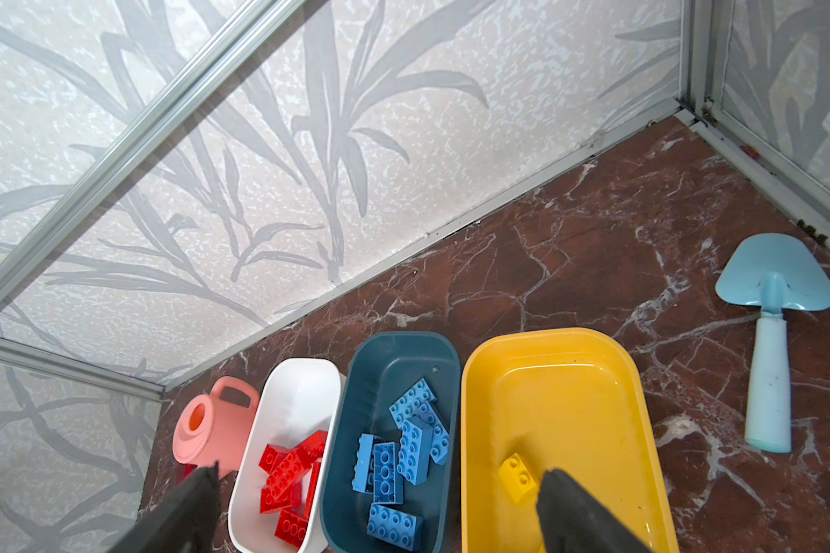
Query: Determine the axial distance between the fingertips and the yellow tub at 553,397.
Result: 24.0 cm
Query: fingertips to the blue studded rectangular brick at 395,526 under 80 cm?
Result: yes
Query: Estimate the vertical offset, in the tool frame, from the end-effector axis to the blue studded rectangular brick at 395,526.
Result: 34.3 cm down
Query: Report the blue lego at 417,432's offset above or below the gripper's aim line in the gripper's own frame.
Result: 25.7 cm down
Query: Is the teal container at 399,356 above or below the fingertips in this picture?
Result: above
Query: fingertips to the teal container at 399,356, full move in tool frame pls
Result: 4.2 cm to the right, 25.0 cm down and 36.5 cm forward
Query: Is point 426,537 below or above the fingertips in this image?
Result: below
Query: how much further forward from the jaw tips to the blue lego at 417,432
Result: 24.3 cm
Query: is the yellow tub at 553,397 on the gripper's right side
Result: yes
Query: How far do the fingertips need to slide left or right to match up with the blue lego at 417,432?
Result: 5.5 cm to the right
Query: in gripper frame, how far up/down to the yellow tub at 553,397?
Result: 20.5 cm down
